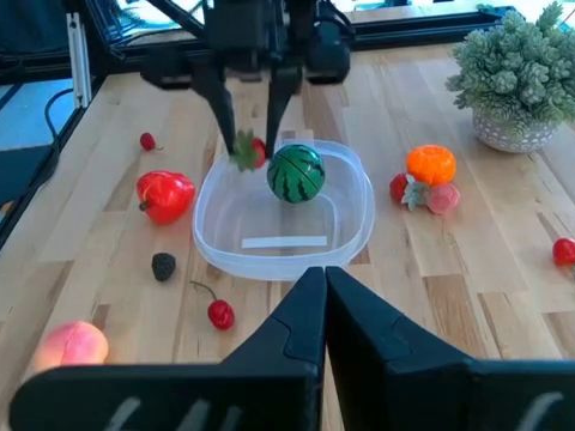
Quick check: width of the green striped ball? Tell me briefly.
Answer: Somewhere near 5.7 centimeters.
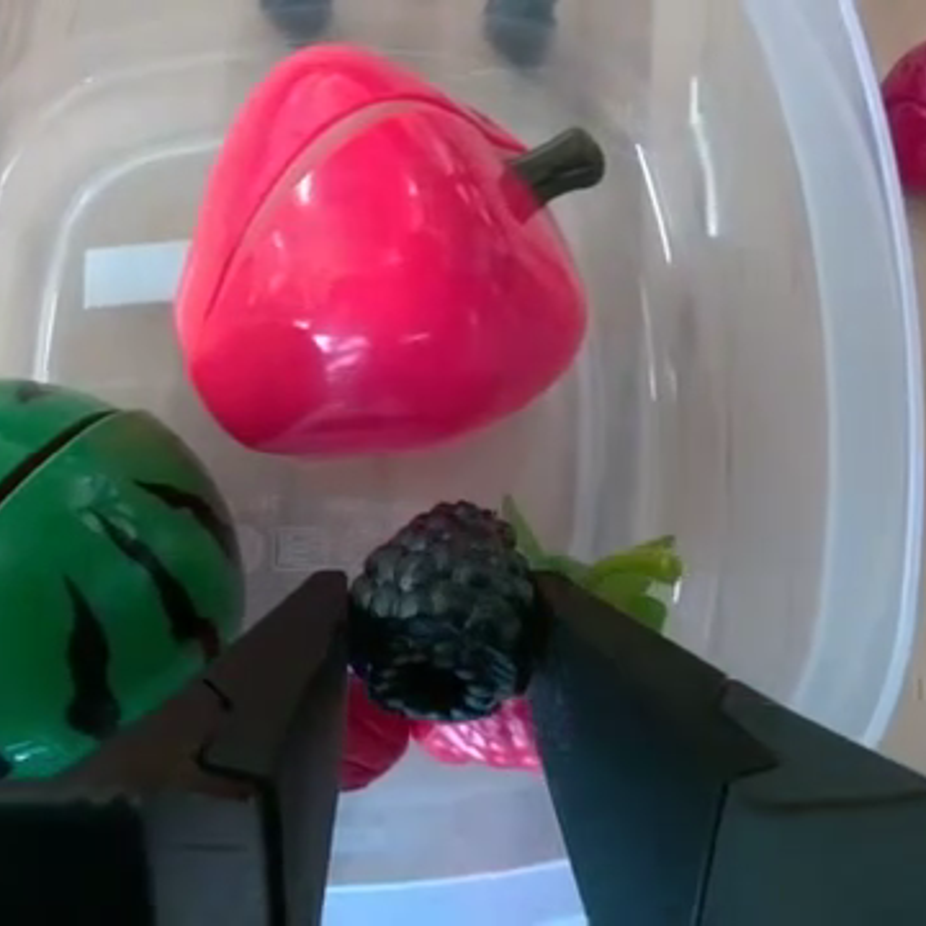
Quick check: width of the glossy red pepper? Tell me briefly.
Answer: Somewhere near 5.2 centimeters.
